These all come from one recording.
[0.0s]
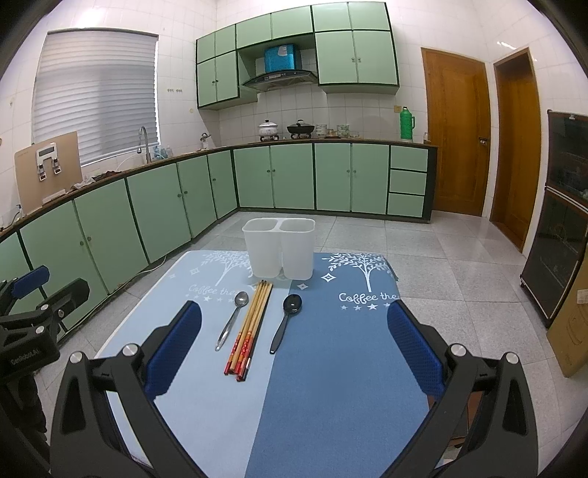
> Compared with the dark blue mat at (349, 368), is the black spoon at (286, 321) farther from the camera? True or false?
true
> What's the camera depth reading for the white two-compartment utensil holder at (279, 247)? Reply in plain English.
Around 0.48 m.
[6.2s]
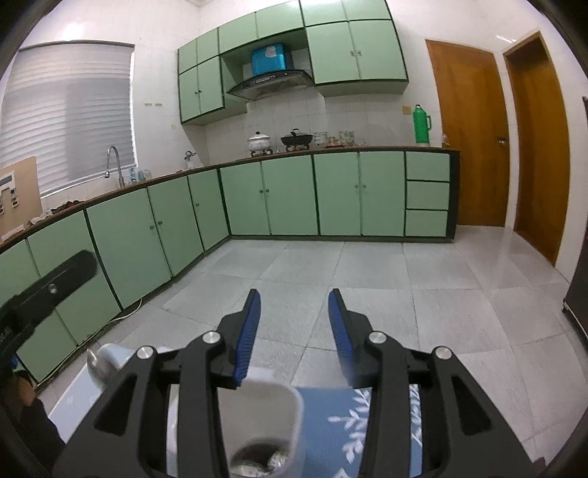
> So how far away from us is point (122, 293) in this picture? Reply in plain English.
Approximately 1.11 m.
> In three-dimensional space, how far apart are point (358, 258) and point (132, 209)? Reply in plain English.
1.61 m or so.
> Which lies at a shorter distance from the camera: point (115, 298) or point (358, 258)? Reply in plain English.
Point (115, 298), by the look of it.
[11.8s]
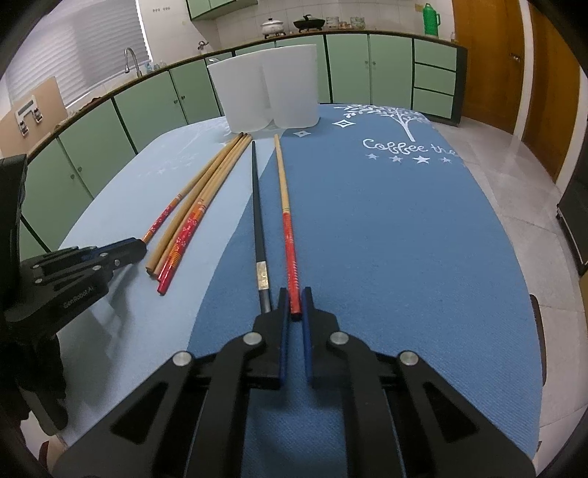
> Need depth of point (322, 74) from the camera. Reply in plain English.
The depth is 1.60 m.
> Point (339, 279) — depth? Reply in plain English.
0.13 m or so.
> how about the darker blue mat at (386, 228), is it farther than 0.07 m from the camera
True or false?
true
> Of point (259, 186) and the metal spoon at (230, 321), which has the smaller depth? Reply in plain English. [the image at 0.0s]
The metal spoon at (230, 321) is in front.
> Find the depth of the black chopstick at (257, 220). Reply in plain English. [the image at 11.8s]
Around 0.17 m.
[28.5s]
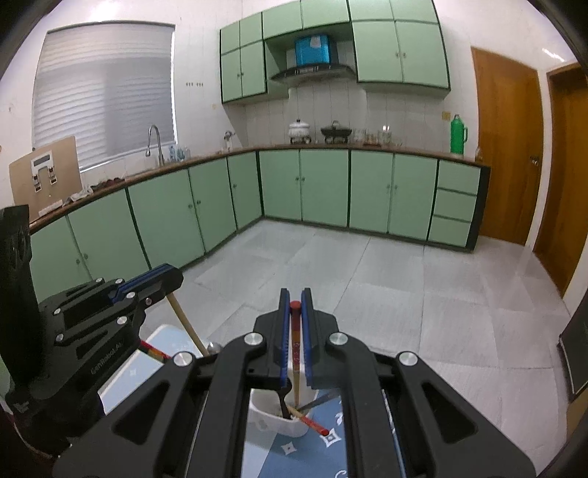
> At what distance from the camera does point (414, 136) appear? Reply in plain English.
About 1.83 m from the camera.
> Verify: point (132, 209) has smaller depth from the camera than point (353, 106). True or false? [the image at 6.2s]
true
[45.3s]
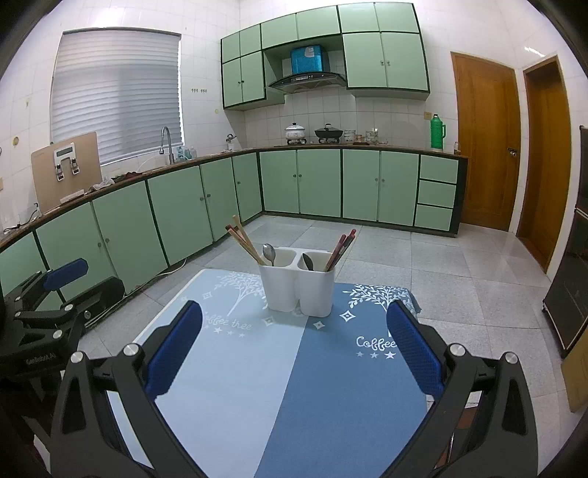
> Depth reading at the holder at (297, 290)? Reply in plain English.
I'd estimate 0.45 m.
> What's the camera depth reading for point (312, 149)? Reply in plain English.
The camera is 2.10 m from point (312, 149).
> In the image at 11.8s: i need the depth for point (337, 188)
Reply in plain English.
That's 0.19 m.
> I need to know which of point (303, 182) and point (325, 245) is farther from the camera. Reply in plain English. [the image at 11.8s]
That would be point (303, 182).
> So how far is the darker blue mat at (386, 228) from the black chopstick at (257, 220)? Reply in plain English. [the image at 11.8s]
Roughly 0.10 m in a straight line.
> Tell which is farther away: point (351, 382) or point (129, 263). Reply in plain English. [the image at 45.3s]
Point (129, 263) is the more distant one.
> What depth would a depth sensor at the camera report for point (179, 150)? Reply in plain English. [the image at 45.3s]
I'd estimate 1.97 m.
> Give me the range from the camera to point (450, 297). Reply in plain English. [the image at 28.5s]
Maybe 1.15 m.
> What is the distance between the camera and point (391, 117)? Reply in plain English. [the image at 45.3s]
2.05 m or so.
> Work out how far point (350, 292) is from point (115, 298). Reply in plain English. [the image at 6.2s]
I get 1.47 m.
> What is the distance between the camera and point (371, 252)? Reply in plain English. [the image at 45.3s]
It's 1.70 m away.
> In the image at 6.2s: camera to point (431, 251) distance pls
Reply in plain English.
Close to 1.53 m.
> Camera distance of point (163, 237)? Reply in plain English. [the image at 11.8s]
That's 0.17 m.
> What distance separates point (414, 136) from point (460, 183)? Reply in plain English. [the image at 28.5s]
Straight line: 0.76 m.
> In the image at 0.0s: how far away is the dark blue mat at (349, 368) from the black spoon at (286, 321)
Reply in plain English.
Approximately 0.14 m.
